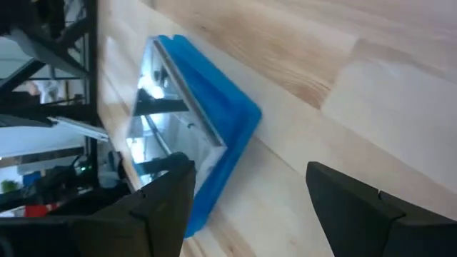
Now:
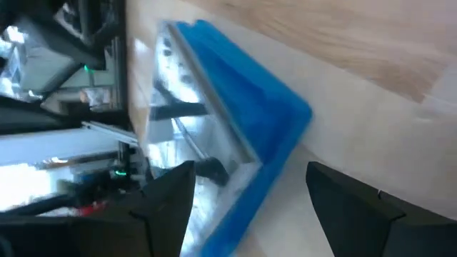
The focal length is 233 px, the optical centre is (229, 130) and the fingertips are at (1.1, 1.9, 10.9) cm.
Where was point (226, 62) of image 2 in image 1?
[201, 73]
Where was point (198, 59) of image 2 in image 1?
[177, 68]
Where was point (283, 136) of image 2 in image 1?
[242, 130]
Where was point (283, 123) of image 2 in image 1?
[242, 121]
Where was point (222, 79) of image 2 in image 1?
[196, 85]
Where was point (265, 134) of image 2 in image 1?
[230, 128]
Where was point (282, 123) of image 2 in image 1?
[241, 120]
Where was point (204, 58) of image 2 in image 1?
[181, 67]
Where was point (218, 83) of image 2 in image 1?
[193, 87]
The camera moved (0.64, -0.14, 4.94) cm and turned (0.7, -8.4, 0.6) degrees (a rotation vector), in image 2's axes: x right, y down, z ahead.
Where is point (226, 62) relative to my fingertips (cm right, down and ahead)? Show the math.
Same point in image 1: (201, 73)
Lens distortion: small
With the camera's turn undone = (201, 73) rotated by (-0.7, 8.4, -0.6) degrees = (235, 77)
Disparity in y = 77 − 62 = 15 px
Pixels from centre = 77 − 130 = -53 px
Depth = (focal length × move down − pixels from centre × move ahead) / disparity = (233 × (-0.14) − (-53) × 4.94) / 15 = (-32.62 − (-261.82)) / 15 = 229.2 / 15 = 15.3 cm
Right of the camera = (x − centre x) × depth / focal length = (226 − 229) × 15.3 / 233 = -0.2 cm
Down from the camera = (y − centre y) × depth / focal length = (62 − 130) × 15.3 / 233 = -4.5 cm
From the fingertips = (right, down, depth) − fingertips = (-0.2, -4.5, 15.3) − (1.1, 1.9, 10.9) = (-1.3, -6.4, 4.4) cm
Is that point where the fingertips would close? no
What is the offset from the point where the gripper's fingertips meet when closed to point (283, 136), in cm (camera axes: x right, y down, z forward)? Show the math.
Same point in image 1: (242, 130)
Lens distortion: small
With the camera's turn undone = (242, 130) rotated by (-0.7, 8.4, -0.6) degrees = (277, 133)
Disparity in x = 277 − 283 = -6 px, too small to triangulate
Depth ≈ 12.2 cm
Right of the camera = (x − centre x) × depth / focal length = (283 − 229) × 12.2 / 233 = 2.8 cm
Down from the camera = (y − centre y) × depth / focal length = (136 − 130) × 12.2 / 233 = 0.3 cm
From the fingertips = (right, down, depth) − fingertips = (2.8, 0.3, 12.2) − (1.1, 1.9, 10.9) = (1.7, -1.6, 1.3) cm
Is that point where the fingertips would close? no
